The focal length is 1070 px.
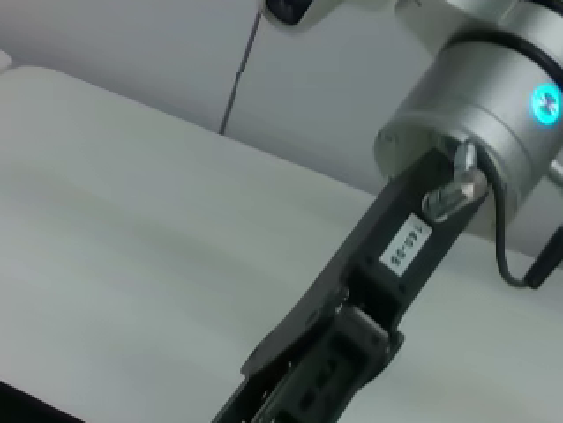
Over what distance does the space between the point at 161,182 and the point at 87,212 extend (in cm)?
9.5

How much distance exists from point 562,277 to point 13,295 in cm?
44.7

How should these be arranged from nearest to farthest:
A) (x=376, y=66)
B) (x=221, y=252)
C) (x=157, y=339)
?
(x=157, y=339) < (x=221, y=252) < (x=376, y=66)

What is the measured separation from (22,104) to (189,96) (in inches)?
6.02

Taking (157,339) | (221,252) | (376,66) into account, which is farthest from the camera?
(376,66)

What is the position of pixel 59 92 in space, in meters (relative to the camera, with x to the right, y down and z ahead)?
(-0.168, -0.090, 0.811)

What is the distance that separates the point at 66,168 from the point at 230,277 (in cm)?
14.3

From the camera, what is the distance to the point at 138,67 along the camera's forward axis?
862 millimetres

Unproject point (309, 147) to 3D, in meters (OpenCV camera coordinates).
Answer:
(0.022, -0.051, 0.861)

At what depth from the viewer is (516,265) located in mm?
803

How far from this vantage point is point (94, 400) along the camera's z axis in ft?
1.482

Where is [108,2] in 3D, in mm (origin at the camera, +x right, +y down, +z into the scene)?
(-136, -164, 849)

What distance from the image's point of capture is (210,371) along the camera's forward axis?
20.03 inches

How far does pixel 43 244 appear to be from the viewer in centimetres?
57.1

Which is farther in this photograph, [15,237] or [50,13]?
[50,13]

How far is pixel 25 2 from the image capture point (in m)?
0.860

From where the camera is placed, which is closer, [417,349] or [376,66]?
[417,349]

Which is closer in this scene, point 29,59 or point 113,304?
point 113,304

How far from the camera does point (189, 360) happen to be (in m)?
0.511

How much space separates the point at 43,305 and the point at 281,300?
5.88 inches

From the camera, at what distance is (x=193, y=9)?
84.0 cm

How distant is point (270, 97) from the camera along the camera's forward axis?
0.853 m

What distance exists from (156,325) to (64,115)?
0.285 m
